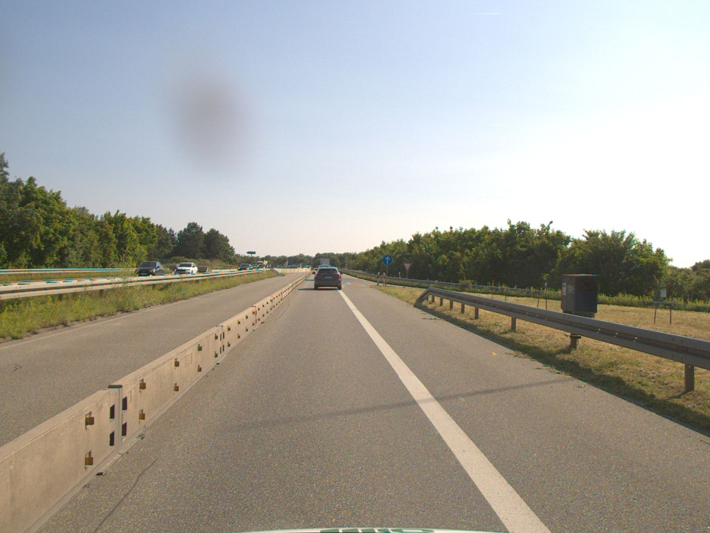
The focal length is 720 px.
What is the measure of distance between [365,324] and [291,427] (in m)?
12.2

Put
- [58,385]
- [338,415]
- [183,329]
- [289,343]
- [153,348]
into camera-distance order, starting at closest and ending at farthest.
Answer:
[338,415], [58,385], [153,348], [289,343], [183,329]

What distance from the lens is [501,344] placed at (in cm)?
1436

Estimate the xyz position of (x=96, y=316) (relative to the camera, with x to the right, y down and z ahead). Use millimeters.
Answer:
(-7188, 1312, 19727)

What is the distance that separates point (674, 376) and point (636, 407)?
207 centimetres

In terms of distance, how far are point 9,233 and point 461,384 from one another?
57739mm

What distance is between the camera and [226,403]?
7864 mm

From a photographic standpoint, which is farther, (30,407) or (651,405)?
(651,405)

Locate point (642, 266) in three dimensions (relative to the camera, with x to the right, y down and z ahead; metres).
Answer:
(21.29, -0.01, 53.62)

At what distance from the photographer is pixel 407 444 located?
6.29m

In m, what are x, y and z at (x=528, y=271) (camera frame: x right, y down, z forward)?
(15.88, 0.41, 65.82)

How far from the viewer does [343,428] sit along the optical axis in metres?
6.69

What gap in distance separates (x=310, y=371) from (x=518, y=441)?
4538 mm

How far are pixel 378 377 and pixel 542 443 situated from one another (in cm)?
396

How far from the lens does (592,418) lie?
742 centimetres

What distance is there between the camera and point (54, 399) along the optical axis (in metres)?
8.04

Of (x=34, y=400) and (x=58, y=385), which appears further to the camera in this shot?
(x=58, y=385)

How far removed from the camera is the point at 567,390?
9.09 meters

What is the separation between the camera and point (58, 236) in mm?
66304

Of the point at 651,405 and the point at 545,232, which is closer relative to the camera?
the point at 651,405

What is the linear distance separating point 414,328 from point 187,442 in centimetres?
1235

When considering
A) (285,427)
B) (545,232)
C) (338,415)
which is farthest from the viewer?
(545,232)

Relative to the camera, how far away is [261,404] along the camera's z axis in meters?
7.81
